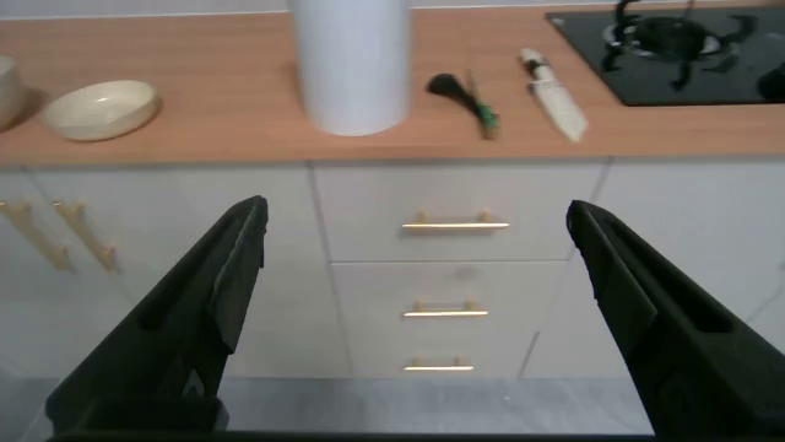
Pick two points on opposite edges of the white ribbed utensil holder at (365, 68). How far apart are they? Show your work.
Real size ≈ 13.7 cm
Opposite edges: (299, 68), (410, 68)
Size in the image = 410 − 299 = 111 px
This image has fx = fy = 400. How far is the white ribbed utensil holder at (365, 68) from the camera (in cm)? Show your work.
Distance = focal length × real size ÷ size in the image = 400 × 13.7 ÷ 111 = 49.4 cm
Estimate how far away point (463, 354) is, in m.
0.911
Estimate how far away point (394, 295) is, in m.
0.748
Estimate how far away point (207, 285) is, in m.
0.092
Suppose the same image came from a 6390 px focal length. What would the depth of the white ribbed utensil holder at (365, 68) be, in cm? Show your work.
Distance = focal length × real size ÷ size in the image = 6390 × 13.7 ÷ 111 = 788.7 cm
